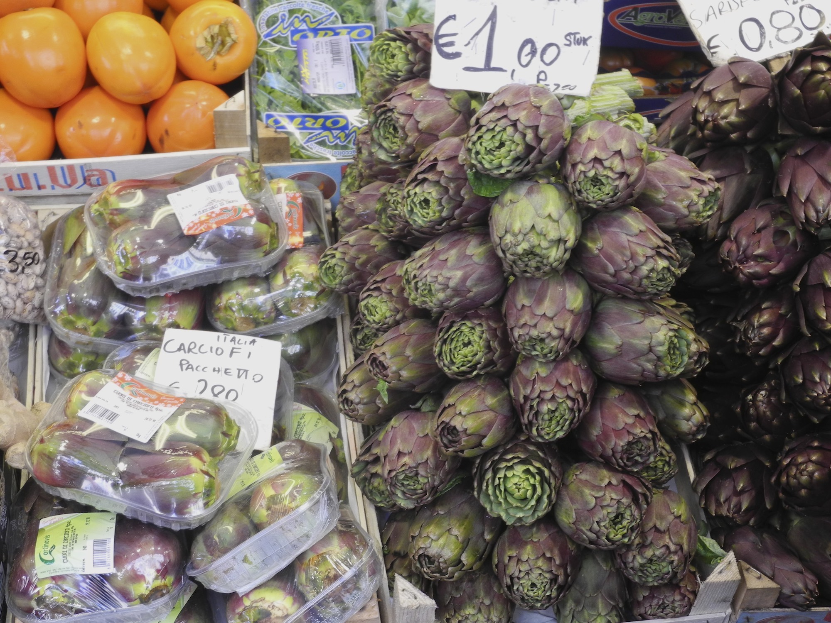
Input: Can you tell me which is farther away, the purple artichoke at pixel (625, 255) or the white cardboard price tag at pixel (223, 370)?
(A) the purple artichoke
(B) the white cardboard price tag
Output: B
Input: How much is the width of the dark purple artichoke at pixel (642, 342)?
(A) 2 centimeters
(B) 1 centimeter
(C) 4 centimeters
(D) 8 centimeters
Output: D
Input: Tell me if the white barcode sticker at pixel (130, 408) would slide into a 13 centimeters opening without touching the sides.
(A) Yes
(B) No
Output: A
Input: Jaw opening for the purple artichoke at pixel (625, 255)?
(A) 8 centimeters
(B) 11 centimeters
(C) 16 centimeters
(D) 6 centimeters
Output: A
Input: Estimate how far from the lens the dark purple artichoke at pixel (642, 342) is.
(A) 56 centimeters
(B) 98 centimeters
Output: B
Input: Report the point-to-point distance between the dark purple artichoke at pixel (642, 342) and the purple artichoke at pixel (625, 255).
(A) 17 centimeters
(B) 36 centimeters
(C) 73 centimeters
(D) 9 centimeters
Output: D
